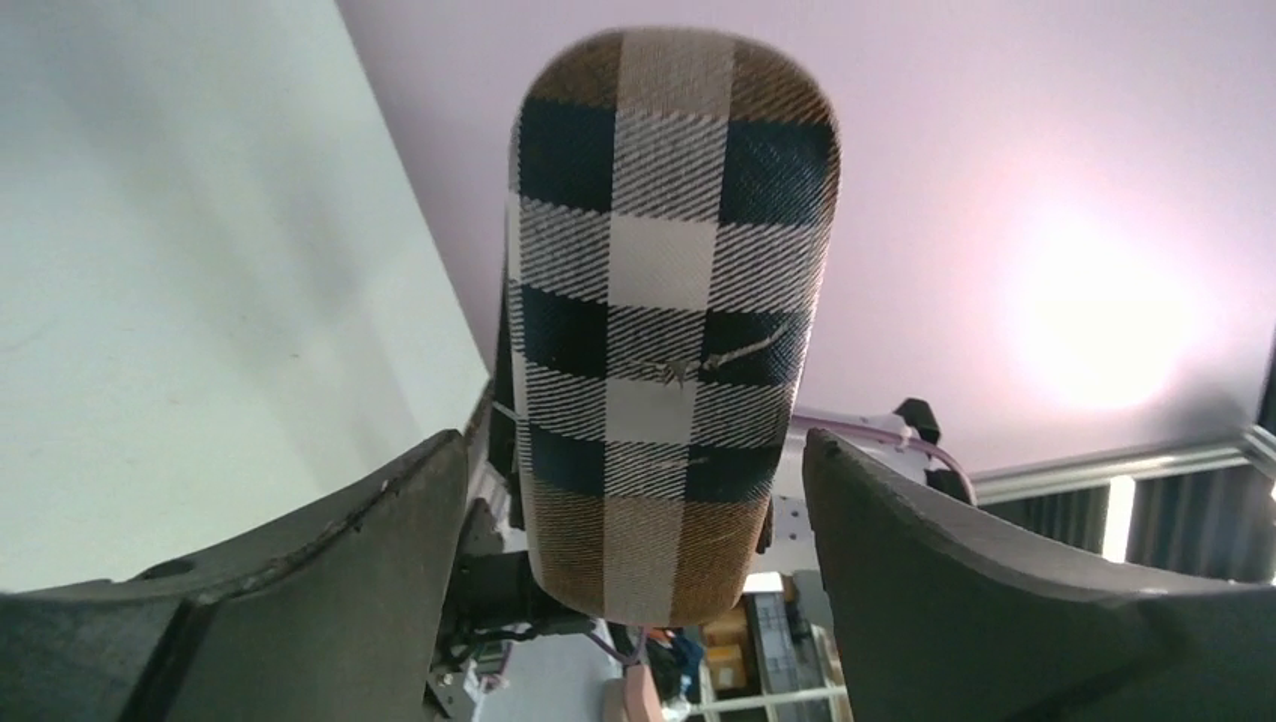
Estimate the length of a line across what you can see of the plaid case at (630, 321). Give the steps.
Actual span ~ 6.1 cm
Edge pixels: (503, 300), (803, 350)
Span in the image = sqrt((803 - 503)**2 + (350 - 300)**2) = 304 px
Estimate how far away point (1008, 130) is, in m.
0.68
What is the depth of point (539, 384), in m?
0.13
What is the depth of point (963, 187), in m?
0.71
